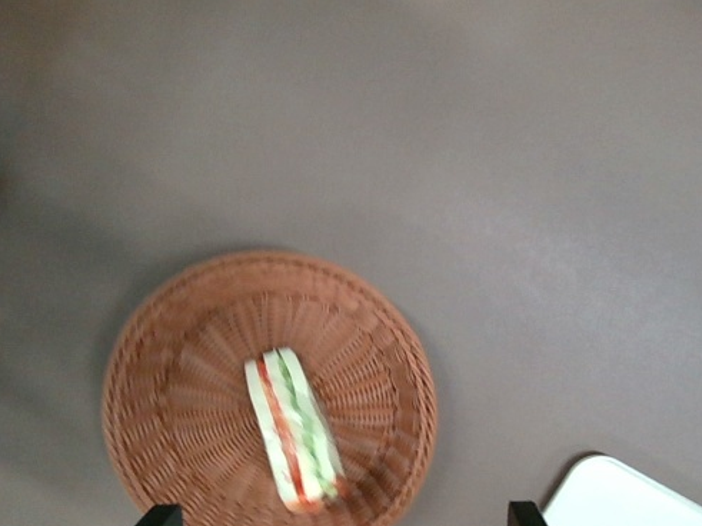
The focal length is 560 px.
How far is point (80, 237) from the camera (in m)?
0.506
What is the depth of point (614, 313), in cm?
54.5
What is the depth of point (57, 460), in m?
0.535
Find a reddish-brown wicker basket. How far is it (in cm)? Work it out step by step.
Pixel: (183, 436)
Endpoints: (103, 411), (435, 411)
Span in the image = 435 - 103 = 332 px
True span: about 28.9 cm
Depth = focal length * true span / span in the image = 560 * 28.9 / 332 = 48.7 cm
